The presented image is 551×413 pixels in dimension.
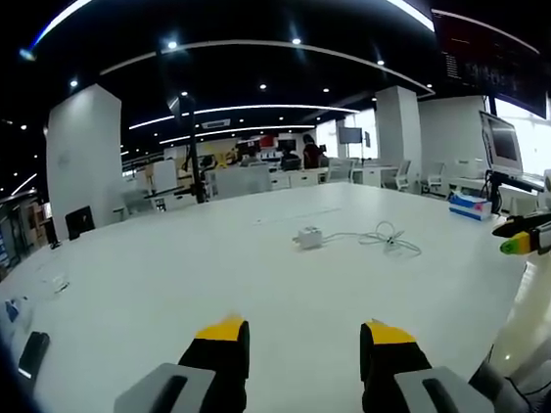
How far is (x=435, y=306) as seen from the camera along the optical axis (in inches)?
6.89

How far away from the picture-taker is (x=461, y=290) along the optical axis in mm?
182

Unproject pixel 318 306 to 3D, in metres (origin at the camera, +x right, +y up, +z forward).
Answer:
(0.052, -0.125, 0.233)

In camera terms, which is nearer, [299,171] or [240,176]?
[240,176]

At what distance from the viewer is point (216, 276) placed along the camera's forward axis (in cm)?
33.7

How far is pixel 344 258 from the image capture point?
13.60 inches

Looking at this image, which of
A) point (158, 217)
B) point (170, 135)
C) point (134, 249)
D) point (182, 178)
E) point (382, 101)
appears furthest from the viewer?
point (170, 135)

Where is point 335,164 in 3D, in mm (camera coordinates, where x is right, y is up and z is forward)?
(861, 619, 2895)

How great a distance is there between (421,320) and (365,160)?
5258 mm

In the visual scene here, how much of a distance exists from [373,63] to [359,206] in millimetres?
3474

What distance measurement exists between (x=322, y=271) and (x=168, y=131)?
648.5cm

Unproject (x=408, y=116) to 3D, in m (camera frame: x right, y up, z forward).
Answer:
(2.878, 2.089, 3.592)

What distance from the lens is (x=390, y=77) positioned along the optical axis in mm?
3330

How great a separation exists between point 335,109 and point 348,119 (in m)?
0.698

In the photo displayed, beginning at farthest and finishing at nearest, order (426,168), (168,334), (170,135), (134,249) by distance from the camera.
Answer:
(170,135), (426,168), (134,249), (168,334)

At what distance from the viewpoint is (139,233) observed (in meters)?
0.690

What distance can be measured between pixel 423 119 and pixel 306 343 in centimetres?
616.1

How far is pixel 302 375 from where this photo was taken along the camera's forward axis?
0.137 meters

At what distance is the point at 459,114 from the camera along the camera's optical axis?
3043 millimetres

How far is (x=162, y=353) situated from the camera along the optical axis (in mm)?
165

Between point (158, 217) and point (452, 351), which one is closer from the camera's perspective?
point (452, 351)

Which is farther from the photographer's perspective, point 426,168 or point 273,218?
point 426,168

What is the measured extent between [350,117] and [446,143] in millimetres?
3217
